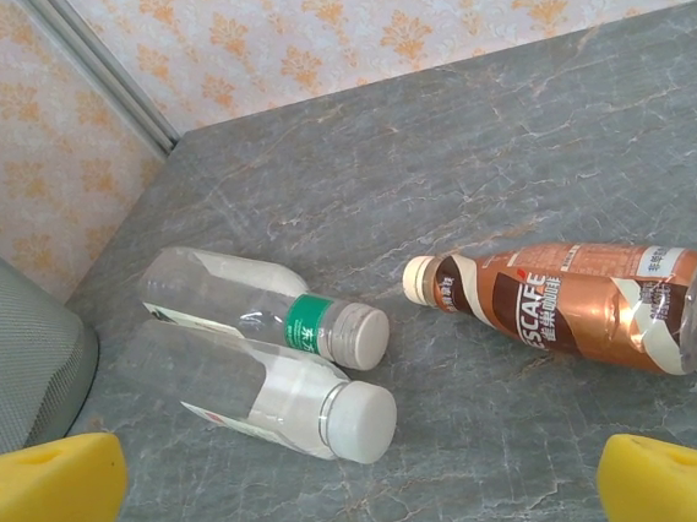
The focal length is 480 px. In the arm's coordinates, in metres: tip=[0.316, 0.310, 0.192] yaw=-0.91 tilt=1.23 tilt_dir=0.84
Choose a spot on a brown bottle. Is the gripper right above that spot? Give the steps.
Brown bottle: at (576, 305)
Where the gripper would land: below the image
Gap right in the image ≈ 0.055 m
Gap up in the image ≈ 0.104 m
Image right, in the arm's axes = (cos(yaw), sin(yaw)) = (cos(-0.91), sin(-0.91)) = (0.614, -0.790)
Image up, in the arm's axes = (-sin(yaw), cos(yaw)) = (0.790, 0.614)
Move = gap right × image right + gap up × image up = 0.055 × (0.614, -0.790) + 0.104 × (0.790, 0.614) = (0.116, 0.020) m
Goal = tip + move = (0.316, 0.310) + (0.116, 0.020) = (0.432, 0.330) m
Length of the move = √(0.116² + 0.020²) = 0.118 m
Lined up (within 0.02 m)? 0.118 ≥ 0.02, so no
